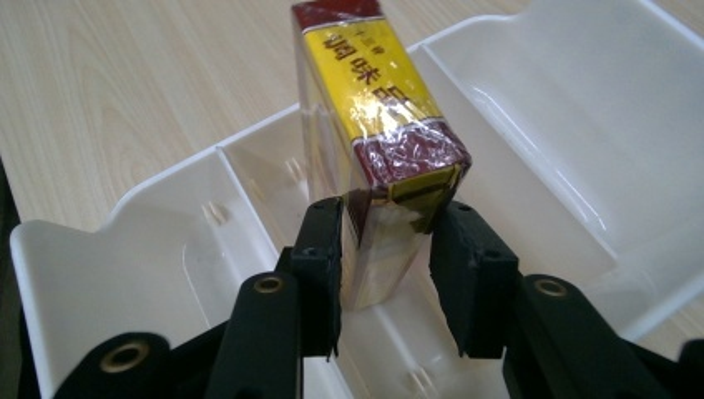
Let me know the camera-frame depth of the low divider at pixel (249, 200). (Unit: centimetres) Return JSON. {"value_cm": 18.1}
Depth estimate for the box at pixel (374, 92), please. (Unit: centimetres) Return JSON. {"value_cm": 7.7}
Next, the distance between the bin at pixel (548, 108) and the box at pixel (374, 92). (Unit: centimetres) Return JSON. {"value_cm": 15.9}
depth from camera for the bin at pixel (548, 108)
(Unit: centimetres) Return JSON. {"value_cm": 19.5}
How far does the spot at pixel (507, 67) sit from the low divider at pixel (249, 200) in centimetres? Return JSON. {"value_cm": 16.0}
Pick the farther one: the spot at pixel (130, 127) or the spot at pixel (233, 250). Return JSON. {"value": "spot at pixel (130, 127)"}
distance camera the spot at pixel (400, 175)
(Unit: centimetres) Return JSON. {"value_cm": 7.0}
